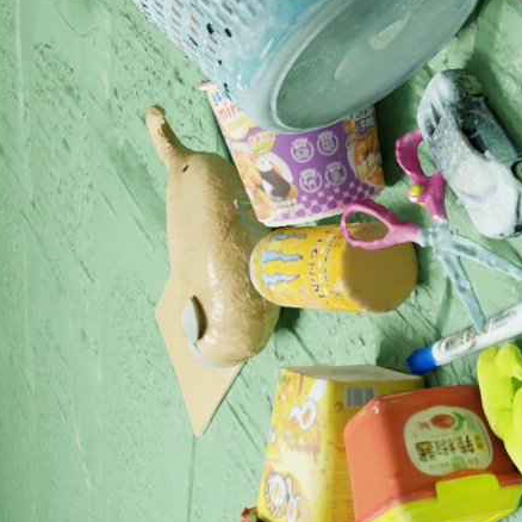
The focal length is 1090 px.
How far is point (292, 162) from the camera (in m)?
0.64
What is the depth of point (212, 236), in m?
0.84
